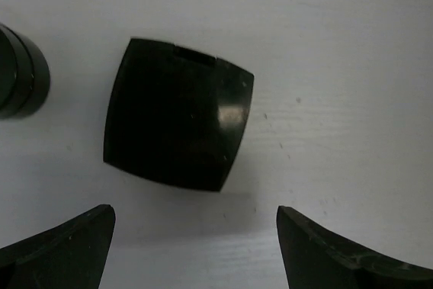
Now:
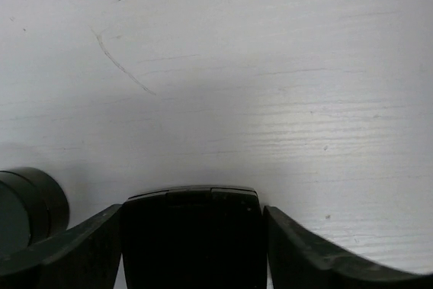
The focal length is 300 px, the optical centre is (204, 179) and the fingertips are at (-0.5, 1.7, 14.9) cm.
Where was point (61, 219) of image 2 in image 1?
[41, 93]
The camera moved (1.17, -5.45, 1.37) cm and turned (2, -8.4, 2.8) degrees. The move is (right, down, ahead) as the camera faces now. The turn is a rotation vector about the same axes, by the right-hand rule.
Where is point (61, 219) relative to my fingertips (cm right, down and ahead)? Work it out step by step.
In image 1: (41, 93)
Lens distortion: small
Without the rotation = (41, 93) rotated by (-2, 8.4, -2.8) degrees = (92, 116)
Parallax in y = 116 − 219 = -103 px
Pixels from centre = 116 − 179 = -63 px
Depth = (focal length × move down − pixels from centre × move ahead) ÷ parallax = (300 × (-5.45) − (-63) × 1.37) ÷ (-103) = (-1635 − (-86.31)) ÷ (-103) = -1548.69 ÷ (-103) = 15.0 cm
Right of the camera = (x − centre x) × depth ÷ focal length = (61 − 204) × 15.0 ÷ 300 = -7.2 cm
Down from the camera = (y − centre y) × depth ÷ focal length = (219 − 179) × 15.0 ÷ 300 = 2.0 cm
Offset = (right, down, depth) − fingertips = (-7.2, 2.0, 15.0) − (-0.5, 1.7, 14.9) = (-6.7, 0.3, 0.1) cm
Between the fingers? no
